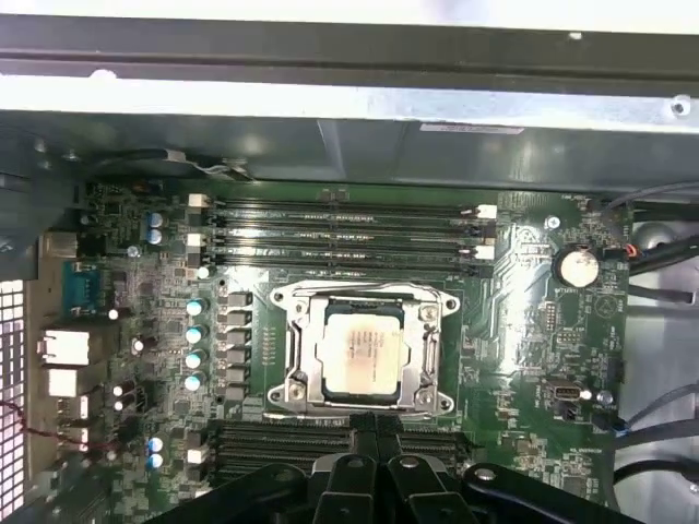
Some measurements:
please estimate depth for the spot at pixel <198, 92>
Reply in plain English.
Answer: It's roughly 9 centimetres from the lens.
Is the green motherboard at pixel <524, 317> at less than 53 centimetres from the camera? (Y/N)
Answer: Y
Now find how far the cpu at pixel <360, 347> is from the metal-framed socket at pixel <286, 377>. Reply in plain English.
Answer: The distance is about 5 centimetres.
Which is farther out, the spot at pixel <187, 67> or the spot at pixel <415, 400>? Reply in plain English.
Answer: The spot at pixel <415, 400> lies farther out.
